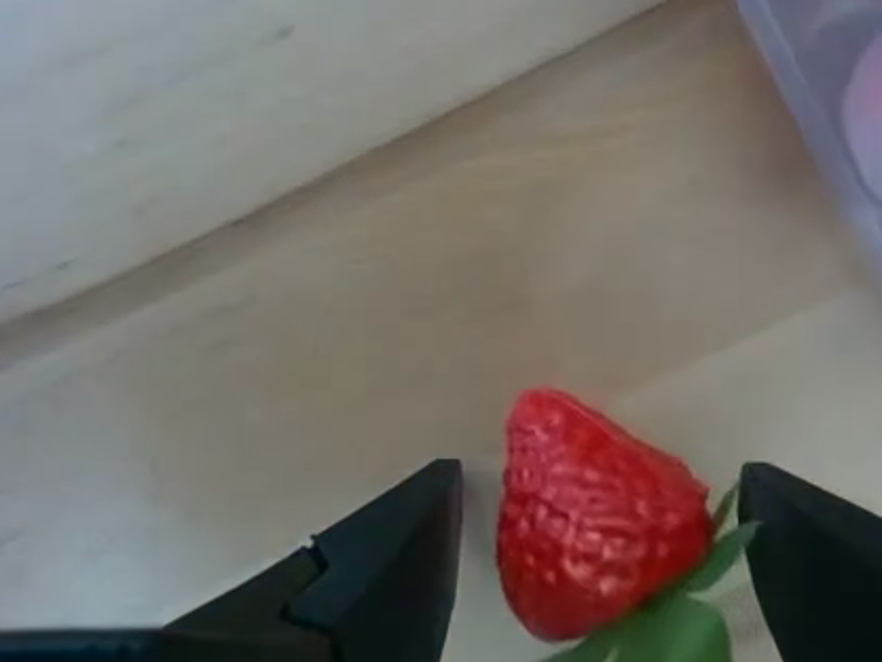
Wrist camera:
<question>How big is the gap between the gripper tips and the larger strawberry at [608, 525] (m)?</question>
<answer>0.014 meters</answer>
